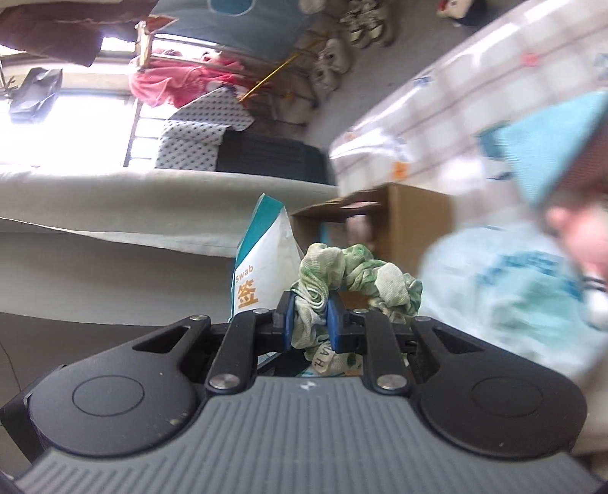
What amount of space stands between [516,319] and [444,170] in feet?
0.865

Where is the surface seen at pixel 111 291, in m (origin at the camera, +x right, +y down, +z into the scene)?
(-0.632, 0.184, 0.734)

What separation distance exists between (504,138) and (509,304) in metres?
0.193

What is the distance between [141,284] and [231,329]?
892 mm

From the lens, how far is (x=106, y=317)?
0.714 meters

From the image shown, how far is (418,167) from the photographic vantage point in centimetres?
42.6

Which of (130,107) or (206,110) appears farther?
(130,107)

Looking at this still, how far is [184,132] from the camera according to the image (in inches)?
40.84

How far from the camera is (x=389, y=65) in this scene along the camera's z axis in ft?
3.383

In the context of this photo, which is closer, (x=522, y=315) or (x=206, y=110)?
(x=522, y=315)

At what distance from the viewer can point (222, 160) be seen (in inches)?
43.97

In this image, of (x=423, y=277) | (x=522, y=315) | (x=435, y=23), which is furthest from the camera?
(x=435, y=23)

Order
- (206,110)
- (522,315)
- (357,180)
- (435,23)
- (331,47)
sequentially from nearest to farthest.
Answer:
(522,315) < (357,180) < (435,23) < (206,110) < (331,47)

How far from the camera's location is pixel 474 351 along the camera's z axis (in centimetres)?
6.7

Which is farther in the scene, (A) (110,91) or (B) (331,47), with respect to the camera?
(A) (110,91)

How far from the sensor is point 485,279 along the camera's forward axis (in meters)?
0.219

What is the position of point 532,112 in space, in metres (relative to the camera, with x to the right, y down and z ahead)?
(0.277, -0.150, 0.247)

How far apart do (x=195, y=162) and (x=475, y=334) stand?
1115 mm

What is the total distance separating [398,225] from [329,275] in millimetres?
208

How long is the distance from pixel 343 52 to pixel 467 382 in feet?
5.106

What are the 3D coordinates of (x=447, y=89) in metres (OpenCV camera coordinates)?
(0.212, -0.221, 0.359)

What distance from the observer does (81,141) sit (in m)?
1.402

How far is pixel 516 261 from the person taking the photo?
0.649 ft
